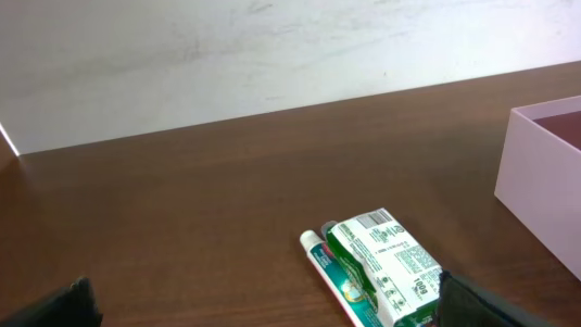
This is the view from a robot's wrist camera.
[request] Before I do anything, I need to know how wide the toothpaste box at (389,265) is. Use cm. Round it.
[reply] 5 centimeters
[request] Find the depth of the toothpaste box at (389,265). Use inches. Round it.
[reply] 10 inches
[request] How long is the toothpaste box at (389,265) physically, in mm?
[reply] 86 millimeters
